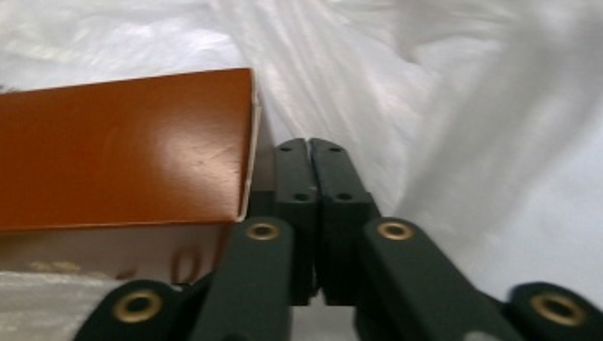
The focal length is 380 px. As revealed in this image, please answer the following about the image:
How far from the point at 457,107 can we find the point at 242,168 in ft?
0.38

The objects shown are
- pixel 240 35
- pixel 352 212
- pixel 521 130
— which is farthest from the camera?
pixel 240 35

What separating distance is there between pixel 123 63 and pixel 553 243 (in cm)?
20.7

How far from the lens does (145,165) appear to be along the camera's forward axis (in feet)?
0.32

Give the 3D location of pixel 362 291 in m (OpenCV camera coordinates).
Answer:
(0.012, 0.024, 0.078)

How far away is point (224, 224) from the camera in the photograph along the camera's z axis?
83 mm

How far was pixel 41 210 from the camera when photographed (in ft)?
0.35

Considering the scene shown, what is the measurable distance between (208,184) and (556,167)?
0.418 feet

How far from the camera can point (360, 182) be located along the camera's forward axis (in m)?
0.09

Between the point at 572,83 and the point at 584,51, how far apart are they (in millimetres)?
21

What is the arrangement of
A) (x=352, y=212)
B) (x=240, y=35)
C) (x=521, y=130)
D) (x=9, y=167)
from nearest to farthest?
(x=352, y=212) < (x=9, y=167) < (x=521, y=130) < (x=240, y=35)

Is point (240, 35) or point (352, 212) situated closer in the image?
point (352, 212)

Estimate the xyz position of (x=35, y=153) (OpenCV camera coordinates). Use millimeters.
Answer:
(-87, -6, 117)

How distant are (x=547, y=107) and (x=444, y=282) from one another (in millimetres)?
133

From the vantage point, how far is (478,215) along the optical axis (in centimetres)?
13.9

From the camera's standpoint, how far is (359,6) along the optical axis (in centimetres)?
20.6

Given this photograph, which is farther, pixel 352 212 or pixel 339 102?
pixel 339 102

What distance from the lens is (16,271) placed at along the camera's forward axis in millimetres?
105

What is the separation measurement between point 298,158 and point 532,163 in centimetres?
9.7

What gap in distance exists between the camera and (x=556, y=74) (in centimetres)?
16.8

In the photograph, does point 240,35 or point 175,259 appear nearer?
point 175,259

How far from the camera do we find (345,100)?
17.3 centimetres

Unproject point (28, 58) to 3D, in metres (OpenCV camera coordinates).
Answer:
(-0.158, -0.065, 0.206)
